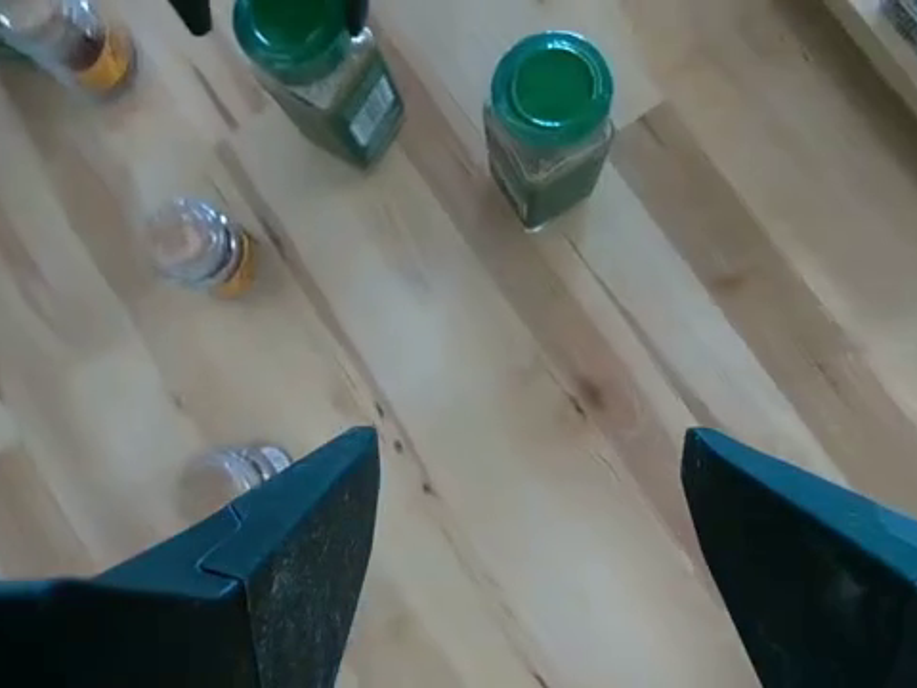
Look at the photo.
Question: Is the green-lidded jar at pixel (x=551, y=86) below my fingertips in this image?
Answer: no

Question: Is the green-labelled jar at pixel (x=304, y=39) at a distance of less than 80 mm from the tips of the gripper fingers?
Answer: no

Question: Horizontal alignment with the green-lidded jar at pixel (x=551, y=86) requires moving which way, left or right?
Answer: right

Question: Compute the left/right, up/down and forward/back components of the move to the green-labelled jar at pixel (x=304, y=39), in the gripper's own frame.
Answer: left 75 mm; up 83 mm; forward 161 mm

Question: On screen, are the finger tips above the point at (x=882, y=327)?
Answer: no

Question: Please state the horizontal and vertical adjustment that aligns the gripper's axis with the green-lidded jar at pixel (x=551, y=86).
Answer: right 17 mm; up 65 mm

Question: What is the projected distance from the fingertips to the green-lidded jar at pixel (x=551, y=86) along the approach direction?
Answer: 149 mm

